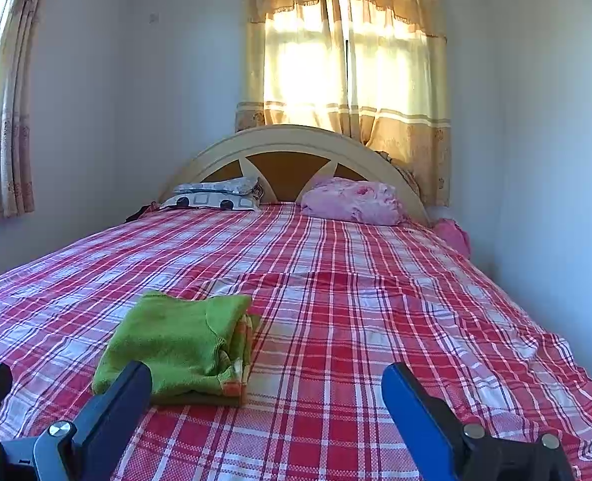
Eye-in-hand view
Depth of the garment at column 177, row 345 from the viewer? (in cm)
approx. 36.8 cm
Report the depth value at the surface at column 148, row 186. (in cm)
approx. 218.3 cm
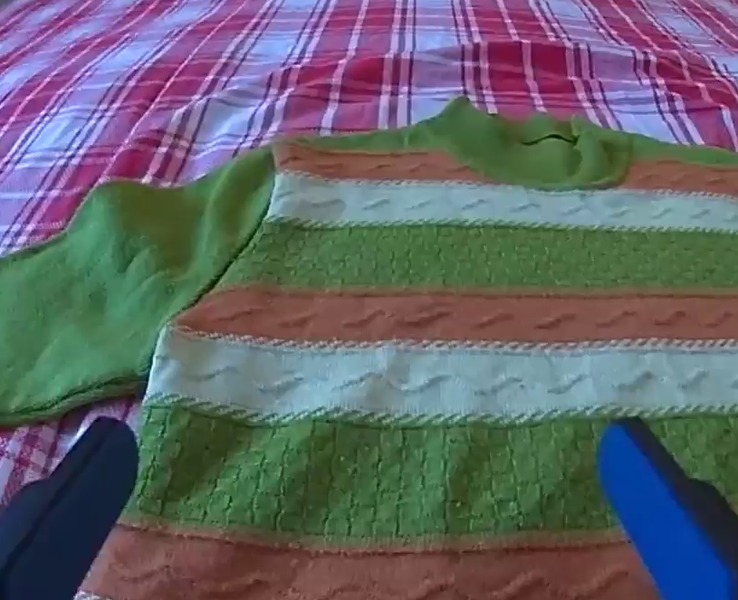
Depth of the small knitted sweater at column 473, row 334 from the viewer? (in cm)
approx. 24.7 cm
Report the depth value at the surface at column 117, row 393. (in cm)
approx. 23.5 cm
